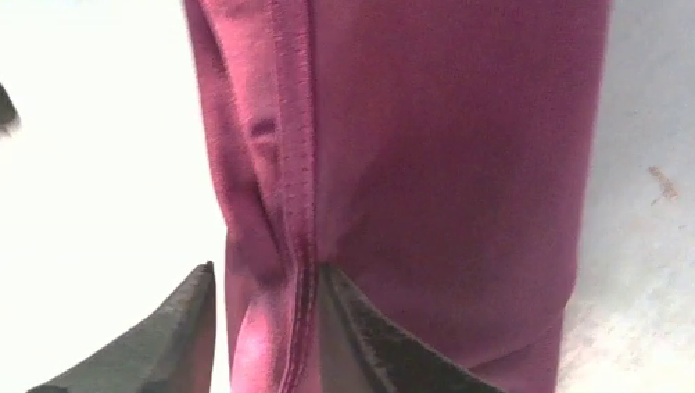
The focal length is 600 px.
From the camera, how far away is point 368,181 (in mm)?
125

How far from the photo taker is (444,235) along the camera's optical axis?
127 millimetres

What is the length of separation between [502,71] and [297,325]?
0.226ft

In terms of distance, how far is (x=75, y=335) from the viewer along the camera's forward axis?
0.205m

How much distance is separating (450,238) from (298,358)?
4.6cm

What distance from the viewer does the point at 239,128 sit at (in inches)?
5.05

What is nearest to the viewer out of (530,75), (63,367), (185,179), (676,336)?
(530,75)

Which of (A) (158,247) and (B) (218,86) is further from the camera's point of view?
(A) (158,247)

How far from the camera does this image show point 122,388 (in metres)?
0.073

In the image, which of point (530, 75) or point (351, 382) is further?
point (530, 75)

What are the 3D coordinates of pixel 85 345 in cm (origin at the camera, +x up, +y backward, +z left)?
(-5.4, -20.4, 9.4)

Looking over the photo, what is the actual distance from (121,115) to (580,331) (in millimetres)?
128

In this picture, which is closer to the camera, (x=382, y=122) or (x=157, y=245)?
(x=382, y=122)

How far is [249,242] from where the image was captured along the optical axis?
13.5 cm

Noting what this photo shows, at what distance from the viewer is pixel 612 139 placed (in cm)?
12.3

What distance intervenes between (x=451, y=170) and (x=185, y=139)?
7.3 cm

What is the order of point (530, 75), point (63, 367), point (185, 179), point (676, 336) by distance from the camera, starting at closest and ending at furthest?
point (530, 75) → point (676, 336) → point (185, 179) → point (63, 367)

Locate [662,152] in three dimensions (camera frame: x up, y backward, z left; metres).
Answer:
(0.008, -0.121, -0.059)

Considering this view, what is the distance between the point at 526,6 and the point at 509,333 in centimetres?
6.7

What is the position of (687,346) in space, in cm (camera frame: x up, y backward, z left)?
(-3.1, -13.3, -7.0)

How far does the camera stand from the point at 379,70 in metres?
0.116

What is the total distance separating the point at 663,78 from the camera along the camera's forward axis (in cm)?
11.6

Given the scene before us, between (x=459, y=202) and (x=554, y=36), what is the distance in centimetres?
3.5
